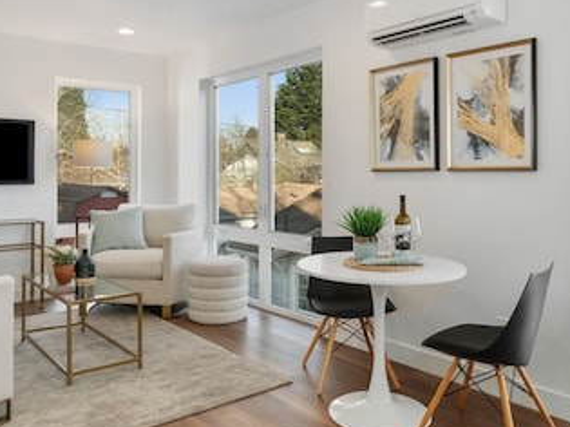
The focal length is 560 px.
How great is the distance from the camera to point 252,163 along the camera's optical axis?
5.16 m

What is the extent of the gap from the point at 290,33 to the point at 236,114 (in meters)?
1.22

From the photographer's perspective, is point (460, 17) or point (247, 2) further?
point (247, 2)

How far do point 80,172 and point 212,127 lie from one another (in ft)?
4.67

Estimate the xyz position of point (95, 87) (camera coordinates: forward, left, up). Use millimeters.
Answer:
(5701, 1988, 1322)

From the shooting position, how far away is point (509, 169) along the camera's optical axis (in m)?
2.97

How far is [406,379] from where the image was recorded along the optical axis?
340 cm

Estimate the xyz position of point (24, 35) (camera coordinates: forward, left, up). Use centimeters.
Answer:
(507, 244, 168)

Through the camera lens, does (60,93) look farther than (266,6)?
Yes

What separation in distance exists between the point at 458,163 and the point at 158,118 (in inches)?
149

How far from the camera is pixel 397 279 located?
2488mm

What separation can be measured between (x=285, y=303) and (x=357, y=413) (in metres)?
2.06

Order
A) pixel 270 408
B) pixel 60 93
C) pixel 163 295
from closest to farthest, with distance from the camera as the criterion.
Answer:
pixel 270 408
pixel 163 295
pixel 60 93

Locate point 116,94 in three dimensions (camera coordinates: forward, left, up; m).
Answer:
(5.87, 1.81, 1.28)

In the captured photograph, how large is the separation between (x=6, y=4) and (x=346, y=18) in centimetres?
259

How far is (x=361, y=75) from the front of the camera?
3806 mm

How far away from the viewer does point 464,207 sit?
10.6 feet

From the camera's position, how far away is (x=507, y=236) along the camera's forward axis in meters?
3.04

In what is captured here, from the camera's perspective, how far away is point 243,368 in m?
3.49

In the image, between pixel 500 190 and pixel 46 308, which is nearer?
pixel 500 190

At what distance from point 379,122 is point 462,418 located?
6.04 feet

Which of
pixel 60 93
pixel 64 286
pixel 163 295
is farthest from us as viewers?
pixel 60 93

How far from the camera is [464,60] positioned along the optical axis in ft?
10.4
